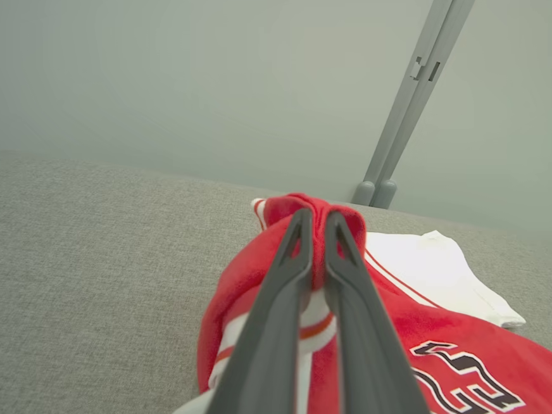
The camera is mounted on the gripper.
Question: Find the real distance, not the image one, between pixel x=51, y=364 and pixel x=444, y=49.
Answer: 630 millimetres

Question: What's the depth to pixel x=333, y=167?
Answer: 632 millimetres

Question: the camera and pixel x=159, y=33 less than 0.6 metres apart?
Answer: yes

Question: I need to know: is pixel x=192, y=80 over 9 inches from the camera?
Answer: yes

